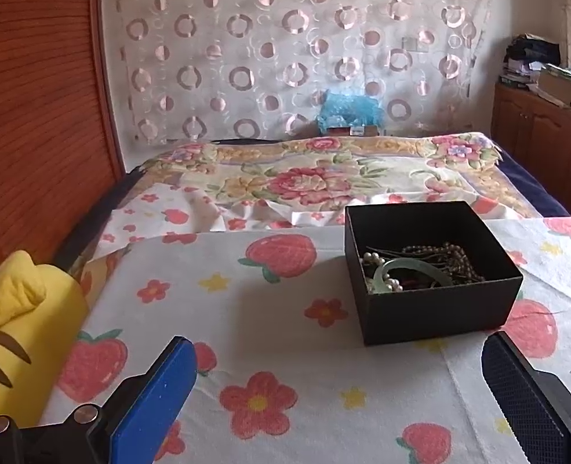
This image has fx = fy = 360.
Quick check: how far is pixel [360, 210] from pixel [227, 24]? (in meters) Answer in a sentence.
The real-world distance between pixel [360, 210] and pixel [227, 24] is approximately 1.908 m.
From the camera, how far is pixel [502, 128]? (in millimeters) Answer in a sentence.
Pixel [502, 128] appears at a camera distance of 1903 mm.
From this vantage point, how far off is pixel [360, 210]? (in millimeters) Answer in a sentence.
From the lens, pixel [360, 210] is about 338 mm away.
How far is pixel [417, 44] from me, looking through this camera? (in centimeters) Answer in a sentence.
The camera sees pixel [417, 44] at a depth of 180.3 cm.
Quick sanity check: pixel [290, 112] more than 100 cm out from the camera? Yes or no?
yes
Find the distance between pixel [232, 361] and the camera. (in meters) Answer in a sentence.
From the viewpoint of this photo, pixel [232, 361] is 0.267 m away.
